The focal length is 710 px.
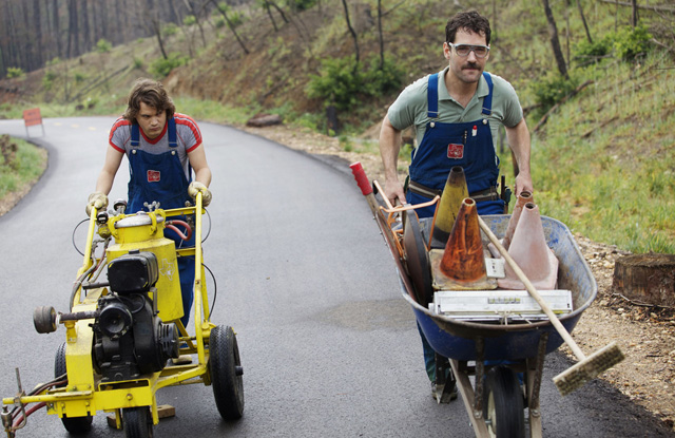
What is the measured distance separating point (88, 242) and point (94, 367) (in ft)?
2.68

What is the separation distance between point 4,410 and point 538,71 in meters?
18.6

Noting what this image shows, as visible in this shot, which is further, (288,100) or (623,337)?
(288,100)

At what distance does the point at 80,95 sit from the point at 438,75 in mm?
51836

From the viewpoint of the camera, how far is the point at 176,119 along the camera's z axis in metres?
4.71

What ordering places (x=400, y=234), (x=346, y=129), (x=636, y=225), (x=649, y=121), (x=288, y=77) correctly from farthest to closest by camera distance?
(x=288, y=77) → (x=346, y=129) → (x=649, y=121) → (x=636, y=225) → (x=400, y=234)

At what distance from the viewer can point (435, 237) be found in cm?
385

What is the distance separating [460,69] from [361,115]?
19.4 meters

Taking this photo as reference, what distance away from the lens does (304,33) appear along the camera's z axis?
3100 centimetres

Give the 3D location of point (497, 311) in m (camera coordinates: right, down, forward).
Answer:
(0.72, 0.42, 3.20)

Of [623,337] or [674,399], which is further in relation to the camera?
[623,337]

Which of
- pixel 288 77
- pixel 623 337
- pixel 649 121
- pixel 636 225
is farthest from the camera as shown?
pixel 288 77

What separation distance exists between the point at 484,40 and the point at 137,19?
74.1 meters

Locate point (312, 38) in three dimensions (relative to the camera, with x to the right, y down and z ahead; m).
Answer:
(-1.06, -7.70, 30.39)

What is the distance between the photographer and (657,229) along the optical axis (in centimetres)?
832

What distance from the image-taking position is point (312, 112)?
24.4m

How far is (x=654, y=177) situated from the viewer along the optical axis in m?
10.0

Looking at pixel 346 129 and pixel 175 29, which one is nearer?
pixel 346 129

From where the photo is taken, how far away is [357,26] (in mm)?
28000

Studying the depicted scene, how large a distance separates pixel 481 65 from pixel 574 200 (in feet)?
22.0

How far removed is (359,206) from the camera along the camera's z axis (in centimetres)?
1042

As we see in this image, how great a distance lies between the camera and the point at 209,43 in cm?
4200

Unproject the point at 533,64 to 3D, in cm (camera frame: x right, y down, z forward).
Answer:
(561, -441, 2041)
